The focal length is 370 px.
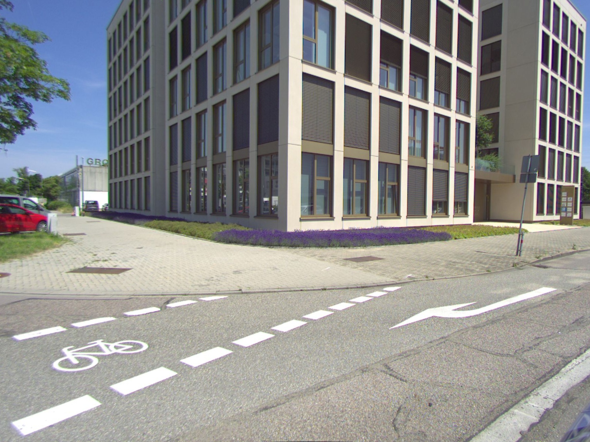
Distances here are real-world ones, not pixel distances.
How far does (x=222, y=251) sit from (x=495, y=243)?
38.6 ft

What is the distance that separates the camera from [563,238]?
1893 cm

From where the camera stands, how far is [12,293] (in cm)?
693

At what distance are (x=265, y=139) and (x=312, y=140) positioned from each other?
98.6 inches

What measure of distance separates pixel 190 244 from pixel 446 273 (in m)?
8.78

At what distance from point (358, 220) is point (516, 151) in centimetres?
2500

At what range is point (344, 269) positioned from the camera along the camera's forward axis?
945 cm

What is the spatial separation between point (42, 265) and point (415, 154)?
1963 cm

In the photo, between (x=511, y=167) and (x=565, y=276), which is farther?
(x=511, y=167)

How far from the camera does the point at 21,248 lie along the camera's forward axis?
37.7ft

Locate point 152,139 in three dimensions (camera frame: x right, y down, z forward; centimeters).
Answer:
(-1257, -693, 3279)

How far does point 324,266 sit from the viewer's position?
31.7 feet

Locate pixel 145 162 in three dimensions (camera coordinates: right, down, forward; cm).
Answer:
(-1412, -529, 3523)

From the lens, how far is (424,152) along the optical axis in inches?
905

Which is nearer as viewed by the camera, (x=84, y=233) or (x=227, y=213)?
(x=84, y=233)

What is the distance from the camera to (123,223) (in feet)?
85.6

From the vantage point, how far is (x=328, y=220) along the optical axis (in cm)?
1795

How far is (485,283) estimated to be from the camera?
26.2ft

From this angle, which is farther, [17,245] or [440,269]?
[17,245]

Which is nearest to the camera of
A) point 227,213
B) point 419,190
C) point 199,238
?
point 199,238

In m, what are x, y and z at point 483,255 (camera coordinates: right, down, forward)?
(6.52, 1.16, 12.35)

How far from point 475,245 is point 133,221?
20.2 metres

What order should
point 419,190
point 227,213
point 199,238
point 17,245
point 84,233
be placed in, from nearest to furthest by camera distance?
point 17,245, point 199,238, point 84,233, point 227,213, point 419,190
